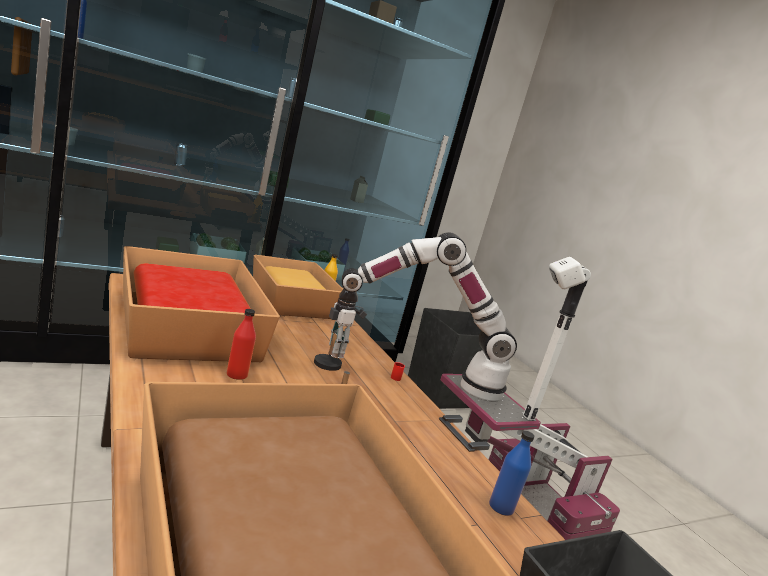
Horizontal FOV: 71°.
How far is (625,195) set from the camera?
162.60 inches

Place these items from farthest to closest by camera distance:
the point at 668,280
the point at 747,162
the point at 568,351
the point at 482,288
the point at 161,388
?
the point at 568,351
the point at 668,280
the point at 747,162
the point at 482,288
the point at 161,388

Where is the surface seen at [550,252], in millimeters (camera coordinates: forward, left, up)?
(4737, -1463, 312)

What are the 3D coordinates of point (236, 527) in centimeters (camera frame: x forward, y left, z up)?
(85.3, 23.3, -37.9)

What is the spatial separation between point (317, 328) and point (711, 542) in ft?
8.077

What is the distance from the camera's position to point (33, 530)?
188.5 centimetres

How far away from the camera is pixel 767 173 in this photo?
10.748 ft

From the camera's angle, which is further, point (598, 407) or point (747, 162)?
point (598, 407)

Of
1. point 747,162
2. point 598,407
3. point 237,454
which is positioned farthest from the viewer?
point 598,407

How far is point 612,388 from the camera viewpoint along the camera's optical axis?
4063mm

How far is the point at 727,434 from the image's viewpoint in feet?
10.918

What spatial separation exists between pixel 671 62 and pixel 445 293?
8.963 ft

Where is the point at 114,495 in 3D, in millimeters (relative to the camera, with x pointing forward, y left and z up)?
(1100, 550, -423)

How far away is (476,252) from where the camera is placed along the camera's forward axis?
5470 millimetres

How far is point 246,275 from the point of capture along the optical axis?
213.2cm

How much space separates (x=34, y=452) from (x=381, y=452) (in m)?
1.814

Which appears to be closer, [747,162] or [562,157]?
[747,162]

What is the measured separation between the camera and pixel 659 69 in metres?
3.983

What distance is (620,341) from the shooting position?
4043 mm

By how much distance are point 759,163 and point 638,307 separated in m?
1.190

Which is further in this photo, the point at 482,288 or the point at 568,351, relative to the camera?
the point at 568,351

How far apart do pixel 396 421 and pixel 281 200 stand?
1.827 metres

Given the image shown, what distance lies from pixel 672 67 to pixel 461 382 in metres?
3.258
